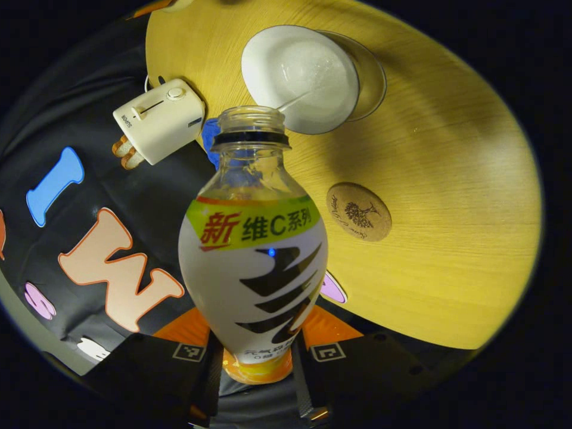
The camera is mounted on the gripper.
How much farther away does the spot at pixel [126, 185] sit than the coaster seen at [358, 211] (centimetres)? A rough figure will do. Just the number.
18
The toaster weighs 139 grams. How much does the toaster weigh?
139 grams
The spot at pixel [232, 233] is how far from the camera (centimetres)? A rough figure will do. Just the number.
6
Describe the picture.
A gripper tilts a bottle with a white and green label toward a white bowl-like container on a wooden table, with a small cream toaster, a round wooden disc and colourful letter shapes on dark fabric nearby.
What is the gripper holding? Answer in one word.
Bottle
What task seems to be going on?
Pouring from a bottle
